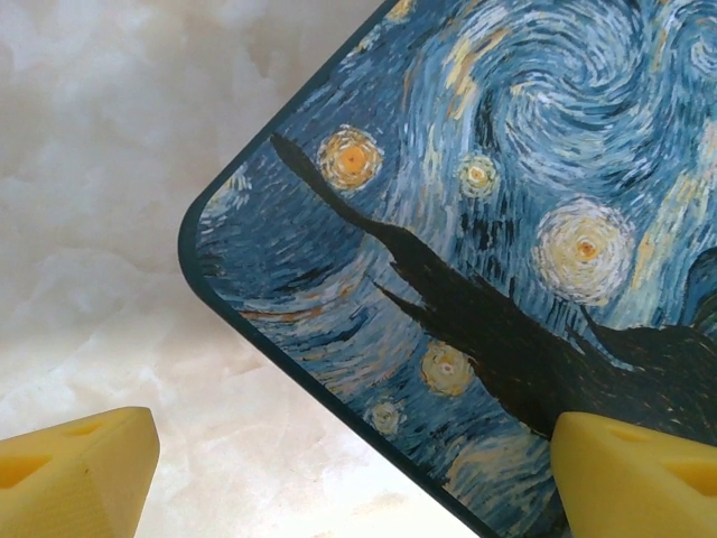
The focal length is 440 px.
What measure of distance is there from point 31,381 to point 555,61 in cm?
18.3

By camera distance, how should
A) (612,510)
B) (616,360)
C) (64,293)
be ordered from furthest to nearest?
(64,293), (616,360), (612,510)

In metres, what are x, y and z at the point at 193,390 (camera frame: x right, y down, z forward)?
(-0.056, 0.042, 0.155)

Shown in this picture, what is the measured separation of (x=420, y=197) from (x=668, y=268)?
0.06 metres

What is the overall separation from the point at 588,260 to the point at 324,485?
120 millimetres

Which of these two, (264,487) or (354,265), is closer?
(354,265)

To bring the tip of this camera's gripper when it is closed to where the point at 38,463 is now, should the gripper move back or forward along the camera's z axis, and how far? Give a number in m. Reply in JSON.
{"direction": "back", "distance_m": 0.024}

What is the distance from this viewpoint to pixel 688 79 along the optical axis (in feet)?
0.32

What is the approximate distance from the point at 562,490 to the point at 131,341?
0.14m

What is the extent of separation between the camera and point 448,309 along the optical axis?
3.57 inches

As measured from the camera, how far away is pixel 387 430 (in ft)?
0.29

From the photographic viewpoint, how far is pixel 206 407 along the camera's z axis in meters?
0.16

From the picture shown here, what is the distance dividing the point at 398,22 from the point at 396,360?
0.07 m

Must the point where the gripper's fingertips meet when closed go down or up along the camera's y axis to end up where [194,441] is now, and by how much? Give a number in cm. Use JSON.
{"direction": "down", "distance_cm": 2.5}

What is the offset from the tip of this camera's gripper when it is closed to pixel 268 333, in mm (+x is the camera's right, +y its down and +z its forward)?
(-17, -22, -6)

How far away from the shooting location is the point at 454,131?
3.63 inches

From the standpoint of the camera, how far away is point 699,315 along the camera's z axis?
0.10m

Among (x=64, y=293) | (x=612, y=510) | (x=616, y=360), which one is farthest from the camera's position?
(x=64, y=293)

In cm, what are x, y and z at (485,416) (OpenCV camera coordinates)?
(2.8, 3.0, 9.1)

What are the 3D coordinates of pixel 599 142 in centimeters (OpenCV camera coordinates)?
(5.5, -2.8, 9.6)

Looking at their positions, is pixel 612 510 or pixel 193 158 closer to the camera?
pixel 612 510

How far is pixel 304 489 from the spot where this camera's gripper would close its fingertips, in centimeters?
8.1

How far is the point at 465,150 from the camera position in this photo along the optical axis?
0.09 metres

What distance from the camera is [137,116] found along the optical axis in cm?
15.7

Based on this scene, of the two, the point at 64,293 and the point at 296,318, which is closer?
the point at 296,318

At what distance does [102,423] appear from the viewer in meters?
0.08
